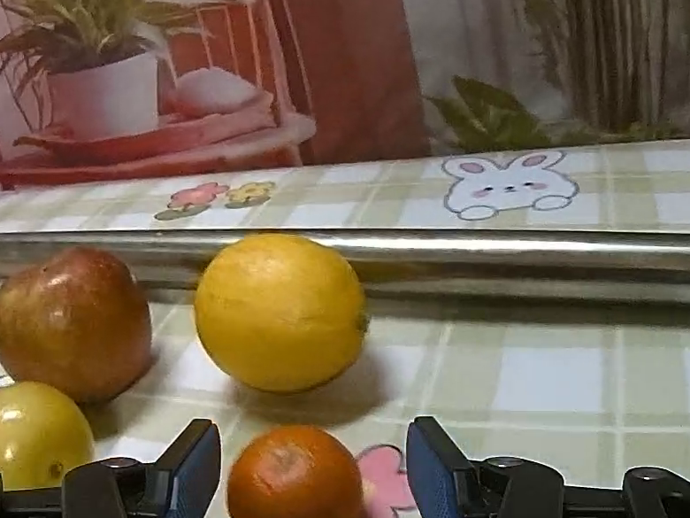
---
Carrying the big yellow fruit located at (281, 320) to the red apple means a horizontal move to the left in the frame.
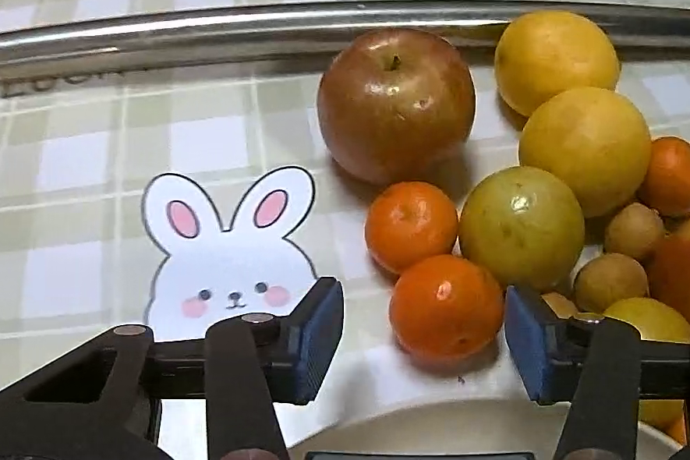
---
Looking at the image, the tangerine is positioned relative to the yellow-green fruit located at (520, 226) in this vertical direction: down.
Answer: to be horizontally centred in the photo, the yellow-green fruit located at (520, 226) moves left.
